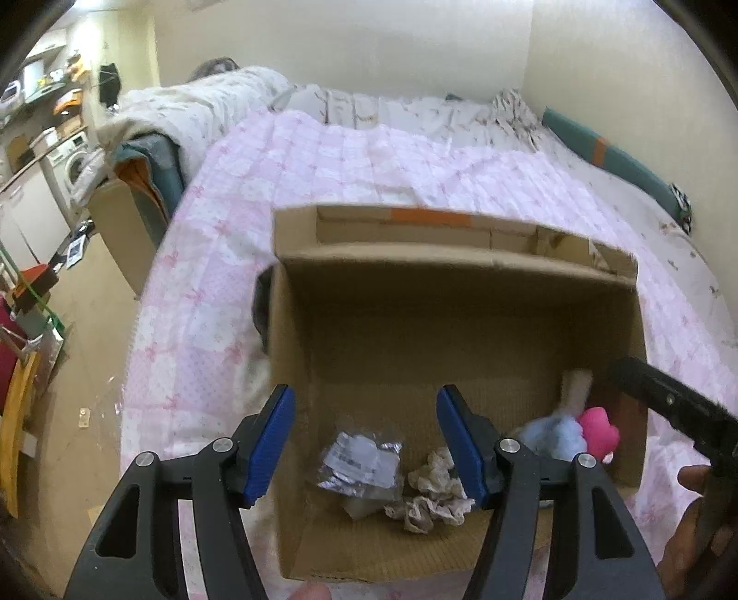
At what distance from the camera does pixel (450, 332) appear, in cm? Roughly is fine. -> 25 centimeters
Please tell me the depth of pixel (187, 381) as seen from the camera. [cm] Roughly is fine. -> 24 centimeters
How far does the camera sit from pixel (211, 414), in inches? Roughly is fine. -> 9 inches
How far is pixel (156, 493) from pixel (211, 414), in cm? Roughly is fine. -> 20 centimeters
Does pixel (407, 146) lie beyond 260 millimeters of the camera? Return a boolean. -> true
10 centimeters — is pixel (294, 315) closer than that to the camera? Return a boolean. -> false
